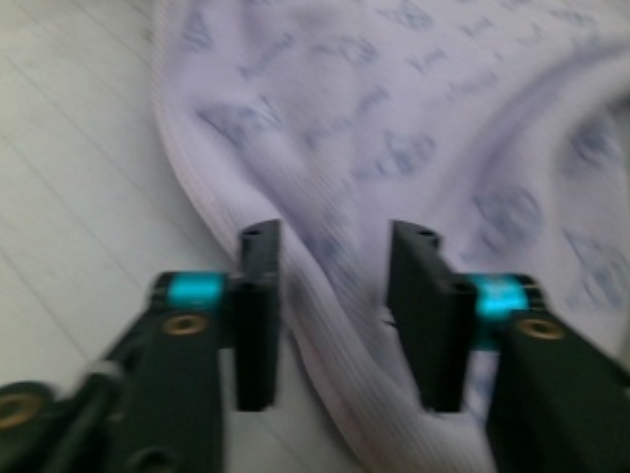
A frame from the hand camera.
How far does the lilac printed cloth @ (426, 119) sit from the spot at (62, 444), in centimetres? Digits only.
15.3
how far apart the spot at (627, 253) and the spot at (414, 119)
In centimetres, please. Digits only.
8.7
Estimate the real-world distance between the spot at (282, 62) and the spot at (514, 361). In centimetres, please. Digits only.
13.1
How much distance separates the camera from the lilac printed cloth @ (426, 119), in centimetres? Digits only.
16.5
